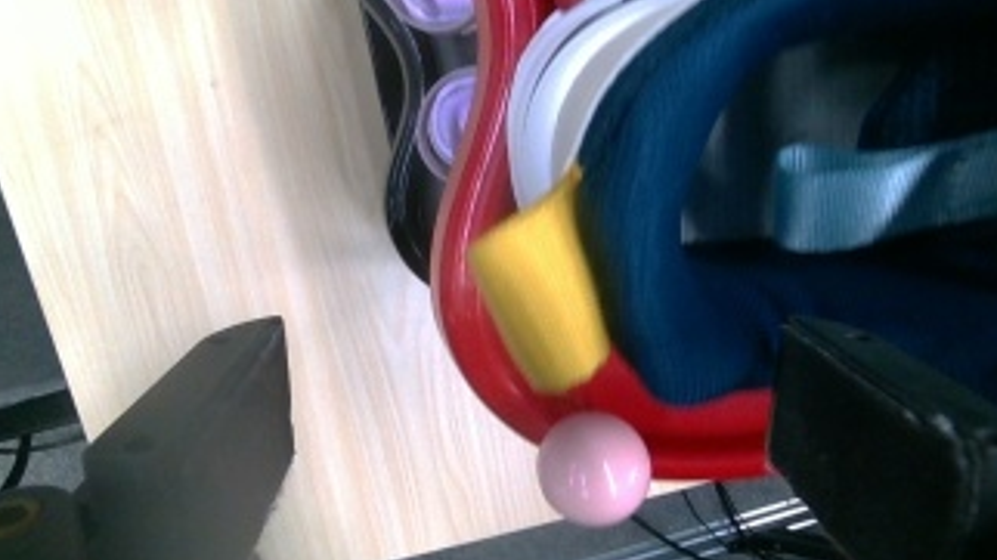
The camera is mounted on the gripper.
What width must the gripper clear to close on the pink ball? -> 1.2 inches
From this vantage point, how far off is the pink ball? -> 7.0 inches
